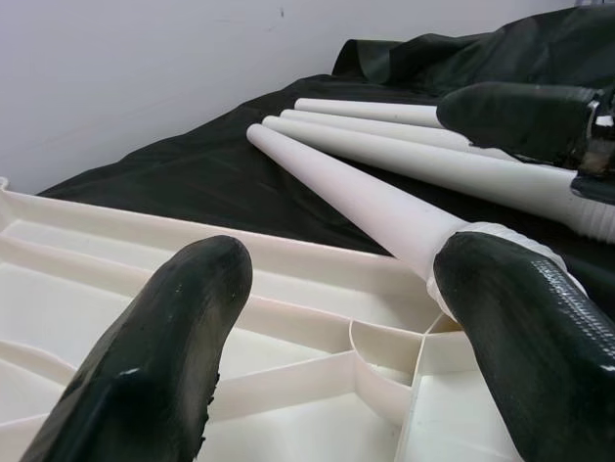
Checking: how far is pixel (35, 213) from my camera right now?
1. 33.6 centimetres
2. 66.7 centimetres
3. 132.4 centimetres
1
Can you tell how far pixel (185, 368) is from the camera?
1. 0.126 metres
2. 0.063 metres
2
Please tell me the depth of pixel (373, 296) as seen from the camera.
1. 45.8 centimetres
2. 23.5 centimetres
2
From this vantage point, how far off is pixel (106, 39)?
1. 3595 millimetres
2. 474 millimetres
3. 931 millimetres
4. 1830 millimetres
2
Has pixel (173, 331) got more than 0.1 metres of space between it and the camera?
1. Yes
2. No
2
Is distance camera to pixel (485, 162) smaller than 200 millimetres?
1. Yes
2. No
2
